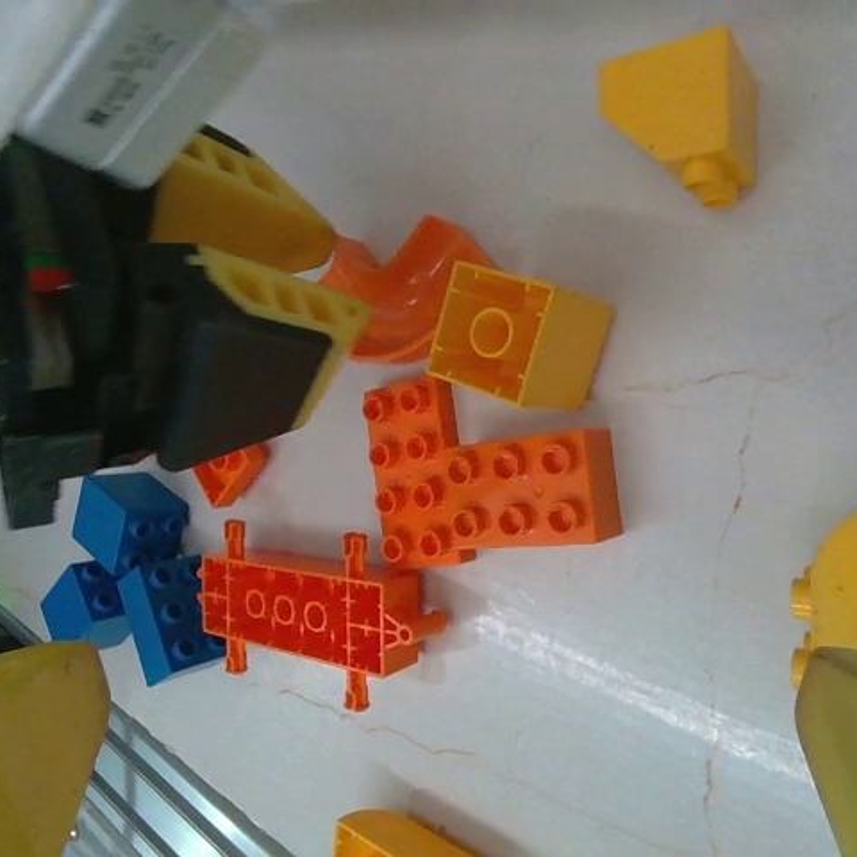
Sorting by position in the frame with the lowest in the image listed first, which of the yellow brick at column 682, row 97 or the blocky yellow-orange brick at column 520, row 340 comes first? The blocky yellow-orange brick.
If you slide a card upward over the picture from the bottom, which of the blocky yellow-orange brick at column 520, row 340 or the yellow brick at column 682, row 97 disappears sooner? The blocky yellow-orange brick.
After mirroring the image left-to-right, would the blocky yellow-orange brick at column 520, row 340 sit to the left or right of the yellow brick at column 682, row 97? Right.
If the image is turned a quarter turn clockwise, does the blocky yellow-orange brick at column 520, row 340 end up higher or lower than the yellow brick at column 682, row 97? Higher.
